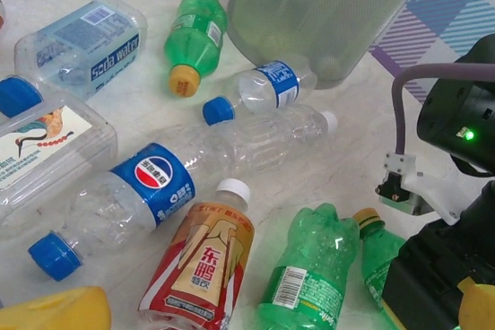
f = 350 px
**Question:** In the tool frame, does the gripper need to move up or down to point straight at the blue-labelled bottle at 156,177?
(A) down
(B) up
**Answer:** (A) down

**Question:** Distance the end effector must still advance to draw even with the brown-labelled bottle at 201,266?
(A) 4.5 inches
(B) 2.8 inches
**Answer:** (A) 4.5 inches

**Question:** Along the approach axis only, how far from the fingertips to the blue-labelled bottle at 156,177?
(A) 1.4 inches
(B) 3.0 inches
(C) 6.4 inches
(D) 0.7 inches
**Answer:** (C) 6.4 inches

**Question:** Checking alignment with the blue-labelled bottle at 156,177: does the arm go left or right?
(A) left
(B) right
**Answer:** (A) left

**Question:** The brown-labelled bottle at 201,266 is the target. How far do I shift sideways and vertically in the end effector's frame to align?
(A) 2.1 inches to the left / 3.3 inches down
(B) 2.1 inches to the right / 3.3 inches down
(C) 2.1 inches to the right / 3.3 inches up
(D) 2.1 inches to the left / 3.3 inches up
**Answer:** (A) 2.1 inches to the left / 3.3 inches down

